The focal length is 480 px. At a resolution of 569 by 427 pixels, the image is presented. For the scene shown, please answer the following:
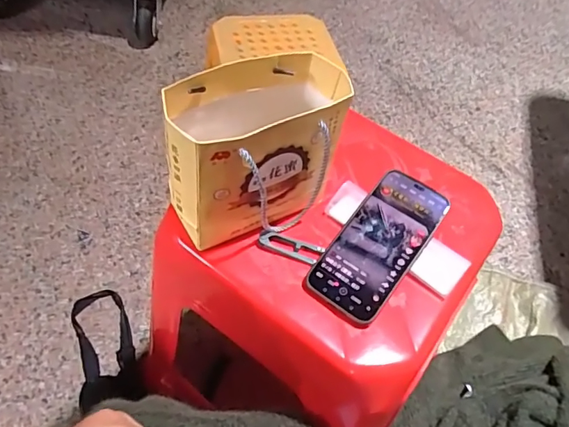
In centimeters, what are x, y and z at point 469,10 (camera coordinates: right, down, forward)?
(62.9, -69.0, 163.9)

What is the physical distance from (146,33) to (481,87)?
984 millimetres

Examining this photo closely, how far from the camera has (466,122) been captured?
1344 millimetres

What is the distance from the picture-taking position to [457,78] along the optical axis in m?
1.446

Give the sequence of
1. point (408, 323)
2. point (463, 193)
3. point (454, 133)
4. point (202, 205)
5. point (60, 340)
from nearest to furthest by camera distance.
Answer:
point (202, 205) < point (408, 323) < point (463, 193) < point (60, 340) < point (454, 133)

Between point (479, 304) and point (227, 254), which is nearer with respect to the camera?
point (227, 254)

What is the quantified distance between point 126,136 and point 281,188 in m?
0.824

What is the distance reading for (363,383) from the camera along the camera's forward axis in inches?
17.57

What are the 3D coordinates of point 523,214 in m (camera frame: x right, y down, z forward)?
(0.580, 0.003, 1.172)

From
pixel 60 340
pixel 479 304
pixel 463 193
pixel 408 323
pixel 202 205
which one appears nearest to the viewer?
pixel 202 205

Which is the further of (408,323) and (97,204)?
(97,204)

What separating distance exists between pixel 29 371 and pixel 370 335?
677mm

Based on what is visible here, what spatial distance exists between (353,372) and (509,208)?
35.36 inches

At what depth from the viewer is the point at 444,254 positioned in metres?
0.480

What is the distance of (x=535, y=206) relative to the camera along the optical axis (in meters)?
1.194

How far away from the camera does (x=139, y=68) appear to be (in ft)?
4.360

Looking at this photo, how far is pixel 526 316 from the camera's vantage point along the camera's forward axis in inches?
39.26

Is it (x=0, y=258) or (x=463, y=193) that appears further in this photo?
(x=0, y=258)

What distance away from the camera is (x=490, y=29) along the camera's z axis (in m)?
1.596

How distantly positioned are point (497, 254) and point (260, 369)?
603 mm

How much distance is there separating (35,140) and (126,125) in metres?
0.208

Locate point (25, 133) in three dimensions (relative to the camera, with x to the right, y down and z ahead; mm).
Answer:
(-616, -191, 1149)

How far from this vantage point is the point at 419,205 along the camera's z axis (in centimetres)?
49.1
